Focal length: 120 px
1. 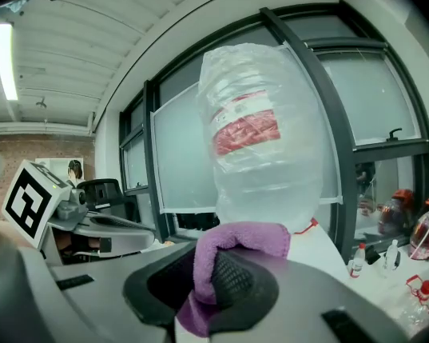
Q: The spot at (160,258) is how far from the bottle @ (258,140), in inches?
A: 8.0 inches.
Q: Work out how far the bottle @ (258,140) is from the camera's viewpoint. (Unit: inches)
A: 7.7 inches.
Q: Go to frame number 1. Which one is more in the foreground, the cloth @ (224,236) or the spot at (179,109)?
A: The cloth @ (224,236).
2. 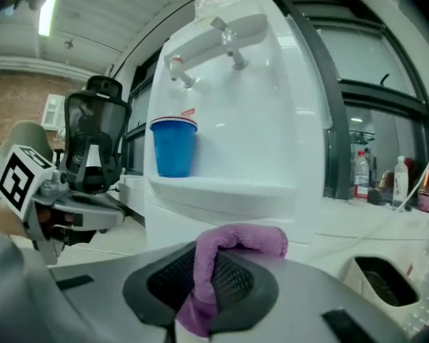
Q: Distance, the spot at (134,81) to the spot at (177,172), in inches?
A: 107.8 inches.
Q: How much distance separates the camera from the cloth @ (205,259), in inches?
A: 2.9 inches.
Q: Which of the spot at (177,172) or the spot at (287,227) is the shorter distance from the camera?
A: The spot at (287,227).
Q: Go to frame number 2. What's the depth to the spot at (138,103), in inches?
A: 65.0 inches.
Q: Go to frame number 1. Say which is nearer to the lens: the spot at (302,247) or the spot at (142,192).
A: The spot at (302,247).
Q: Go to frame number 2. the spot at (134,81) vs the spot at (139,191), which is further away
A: The spot at (134,81).
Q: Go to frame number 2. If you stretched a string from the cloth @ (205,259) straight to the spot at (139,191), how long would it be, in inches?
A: 40.1 inches.
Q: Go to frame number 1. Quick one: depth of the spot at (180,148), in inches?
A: 45.7 inches.
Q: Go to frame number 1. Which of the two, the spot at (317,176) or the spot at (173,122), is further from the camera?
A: The spot at (173,122).
